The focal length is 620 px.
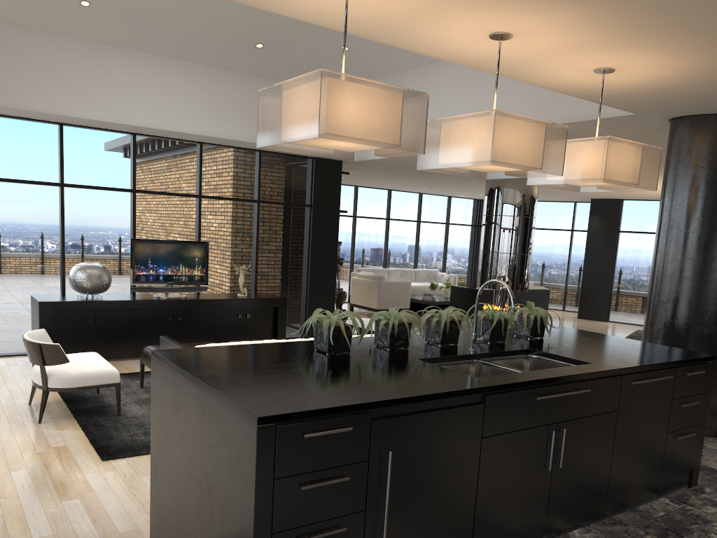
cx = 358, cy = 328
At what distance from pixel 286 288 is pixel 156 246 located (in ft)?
7.28

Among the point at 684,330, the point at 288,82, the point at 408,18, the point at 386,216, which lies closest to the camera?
the point at 288,82

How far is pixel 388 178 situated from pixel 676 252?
759 centimetres

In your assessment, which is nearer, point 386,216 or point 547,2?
point 547,2

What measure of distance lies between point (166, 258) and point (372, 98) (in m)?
5.75

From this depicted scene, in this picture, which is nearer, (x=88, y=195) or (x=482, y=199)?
(x=88, y=195)

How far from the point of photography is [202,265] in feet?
26.2

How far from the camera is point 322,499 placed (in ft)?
7.39

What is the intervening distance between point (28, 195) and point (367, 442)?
21.3 ft

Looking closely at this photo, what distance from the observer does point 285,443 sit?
2.12 meters

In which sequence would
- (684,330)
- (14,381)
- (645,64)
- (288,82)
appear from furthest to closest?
(14,381) > (684,330) > (645,64) > (288,82)

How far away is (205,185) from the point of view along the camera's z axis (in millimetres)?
8326

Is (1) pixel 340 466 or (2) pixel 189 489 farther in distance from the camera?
(2) pixel 189 489

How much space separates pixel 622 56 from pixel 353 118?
1.89m

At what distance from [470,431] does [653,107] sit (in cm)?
334

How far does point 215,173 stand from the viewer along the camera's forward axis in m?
8.38

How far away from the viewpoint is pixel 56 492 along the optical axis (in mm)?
3803

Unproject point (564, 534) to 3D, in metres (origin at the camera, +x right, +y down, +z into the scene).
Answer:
(1.06, 1.06, 3.17)

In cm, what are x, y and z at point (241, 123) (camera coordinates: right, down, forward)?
(-147, -258, 781)

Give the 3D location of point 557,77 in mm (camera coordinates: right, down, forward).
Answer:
(1265, -1598, 3938)

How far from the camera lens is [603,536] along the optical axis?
317 cm

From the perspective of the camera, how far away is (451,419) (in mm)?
2574

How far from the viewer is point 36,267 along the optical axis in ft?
24.1
